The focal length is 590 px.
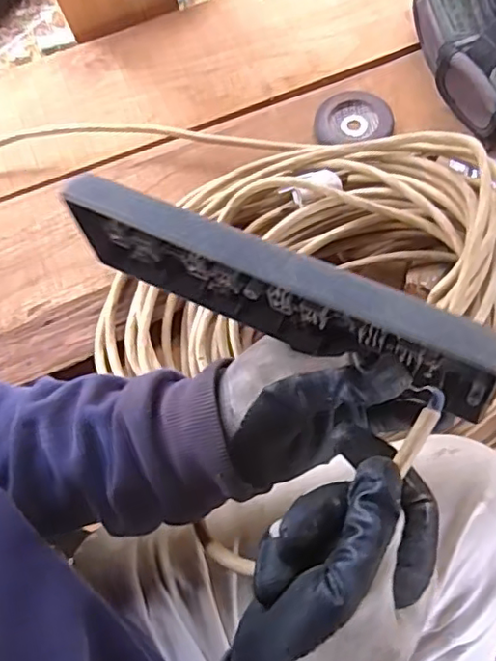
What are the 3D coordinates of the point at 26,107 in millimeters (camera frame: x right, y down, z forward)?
(-261, -267, 764)

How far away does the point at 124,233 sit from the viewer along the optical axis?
33.7 centimetres

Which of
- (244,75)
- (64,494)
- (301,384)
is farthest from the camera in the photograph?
(244,75)

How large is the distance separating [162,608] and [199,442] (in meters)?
0.152

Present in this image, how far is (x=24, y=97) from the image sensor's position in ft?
2.524

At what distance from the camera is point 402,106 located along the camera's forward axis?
0.658 metres

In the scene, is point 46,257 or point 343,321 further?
point 46,257

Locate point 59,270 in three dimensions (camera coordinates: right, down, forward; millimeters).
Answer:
(-186, -59, 627)

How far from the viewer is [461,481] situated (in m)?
0.381

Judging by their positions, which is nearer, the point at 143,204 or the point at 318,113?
the point at 143,204

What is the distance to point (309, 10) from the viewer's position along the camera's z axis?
76.8cm

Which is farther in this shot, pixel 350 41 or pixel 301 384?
pixel 350 41

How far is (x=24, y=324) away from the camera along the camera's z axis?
607 millimetres

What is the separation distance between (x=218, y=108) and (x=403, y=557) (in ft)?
1.968

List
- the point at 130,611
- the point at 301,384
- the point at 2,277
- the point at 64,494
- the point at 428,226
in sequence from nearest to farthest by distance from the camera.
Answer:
the point at 301,384 < the point at 64,494 < the point at 130,611 < the point at 428,226 < the point at 2,277

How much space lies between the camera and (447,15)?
61.0 centimetres

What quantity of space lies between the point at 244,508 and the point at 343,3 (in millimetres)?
664

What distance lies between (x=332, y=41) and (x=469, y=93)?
222mm

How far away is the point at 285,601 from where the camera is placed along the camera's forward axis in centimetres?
24.9

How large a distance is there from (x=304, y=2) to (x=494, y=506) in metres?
0.679

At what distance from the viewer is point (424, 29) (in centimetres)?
64.0

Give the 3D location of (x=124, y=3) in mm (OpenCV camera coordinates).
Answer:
(-158, -432, 829)

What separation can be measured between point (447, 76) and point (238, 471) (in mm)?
502
